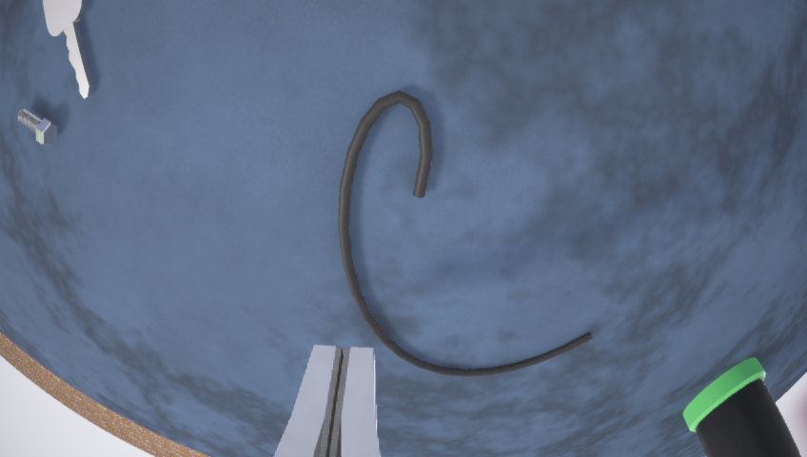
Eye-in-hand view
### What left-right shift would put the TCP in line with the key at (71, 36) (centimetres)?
9.3 centimetres to the left

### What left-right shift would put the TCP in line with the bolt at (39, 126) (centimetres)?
12.1 centimetres to the left

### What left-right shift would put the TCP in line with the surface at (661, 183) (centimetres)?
10.9 centimetres to the right

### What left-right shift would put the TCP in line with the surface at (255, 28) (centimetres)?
2.1 centimetres to the left

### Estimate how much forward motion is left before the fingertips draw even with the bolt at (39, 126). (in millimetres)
19 millimetres

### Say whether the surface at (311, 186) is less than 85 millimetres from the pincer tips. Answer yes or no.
yes

